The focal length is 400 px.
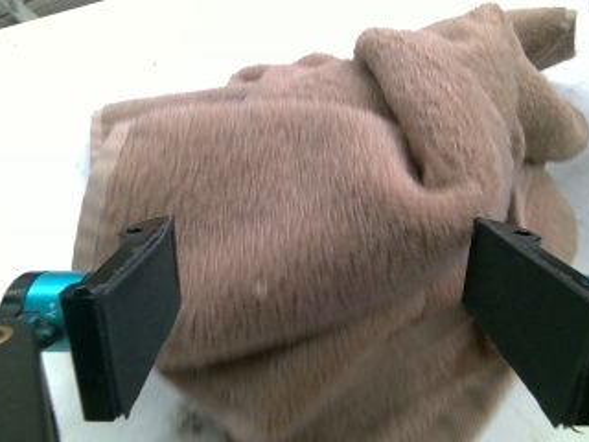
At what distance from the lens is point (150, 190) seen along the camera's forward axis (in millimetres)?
122

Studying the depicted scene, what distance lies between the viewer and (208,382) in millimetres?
119

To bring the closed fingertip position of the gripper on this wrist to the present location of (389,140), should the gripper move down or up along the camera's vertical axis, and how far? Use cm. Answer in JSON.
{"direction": "up", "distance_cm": 3.3}

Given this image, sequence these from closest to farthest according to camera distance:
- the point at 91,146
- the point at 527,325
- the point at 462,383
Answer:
the point at 527,325, the point at 462,383, the point at 91,146

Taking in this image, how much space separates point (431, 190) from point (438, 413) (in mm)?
82

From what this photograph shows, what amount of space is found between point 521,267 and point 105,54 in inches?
13.46

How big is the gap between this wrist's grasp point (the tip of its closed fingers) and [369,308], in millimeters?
23

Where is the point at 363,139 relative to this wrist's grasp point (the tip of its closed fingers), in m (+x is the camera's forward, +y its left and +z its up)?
(0.007, -0.014, 0.032)

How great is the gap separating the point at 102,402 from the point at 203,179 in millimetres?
71

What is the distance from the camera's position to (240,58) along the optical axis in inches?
12.74

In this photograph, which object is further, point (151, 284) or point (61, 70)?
point (61, 70)

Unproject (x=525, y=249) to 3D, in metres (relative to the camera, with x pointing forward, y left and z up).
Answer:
(0.085, -0.049, -0.006)

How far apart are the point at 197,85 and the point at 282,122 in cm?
19.5

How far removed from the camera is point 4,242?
206 millimetres

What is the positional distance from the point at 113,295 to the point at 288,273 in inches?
1.82

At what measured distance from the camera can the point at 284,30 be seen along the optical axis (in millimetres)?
354

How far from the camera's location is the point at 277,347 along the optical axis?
11.6 cm

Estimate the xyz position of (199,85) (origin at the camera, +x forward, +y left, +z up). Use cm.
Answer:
(29.8, 7.1, 10.2)

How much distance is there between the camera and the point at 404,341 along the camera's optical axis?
5.21 inches

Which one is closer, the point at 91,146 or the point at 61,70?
the point at 91,146

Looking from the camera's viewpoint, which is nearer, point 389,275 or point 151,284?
point 151,284

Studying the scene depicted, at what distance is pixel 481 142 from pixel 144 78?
0.262m

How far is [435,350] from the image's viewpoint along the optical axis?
139 mm

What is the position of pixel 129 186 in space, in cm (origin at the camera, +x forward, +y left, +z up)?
(12.2, 5.1, 1.1)

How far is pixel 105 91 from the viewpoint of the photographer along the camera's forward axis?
29.0cm

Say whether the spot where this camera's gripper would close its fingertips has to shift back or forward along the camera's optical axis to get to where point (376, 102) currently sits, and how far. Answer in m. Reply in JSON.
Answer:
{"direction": "forward", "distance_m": 0.032}

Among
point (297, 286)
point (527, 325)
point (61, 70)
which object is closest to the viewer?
point (527, 325)
